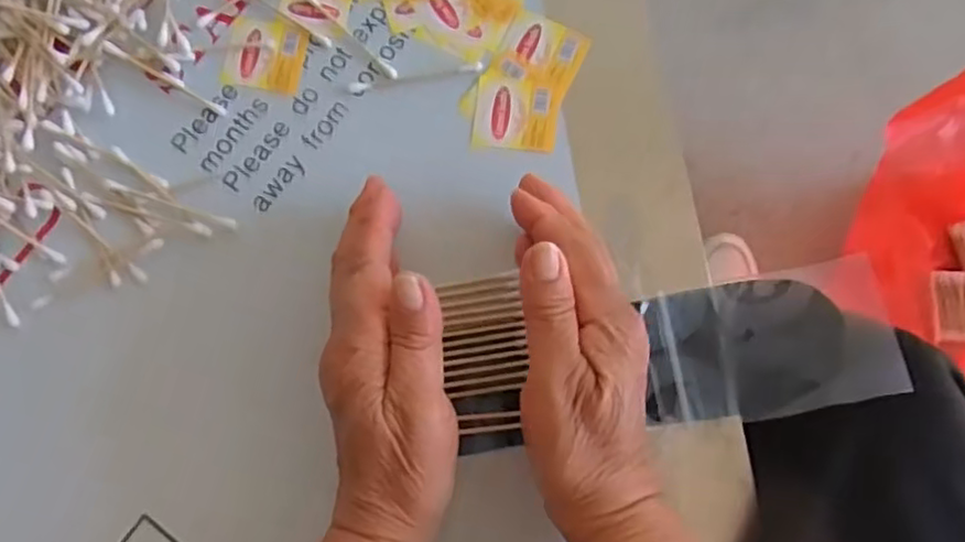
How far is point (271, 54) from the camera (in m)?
0.391
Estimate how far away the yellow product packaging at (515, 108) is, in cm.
38.1
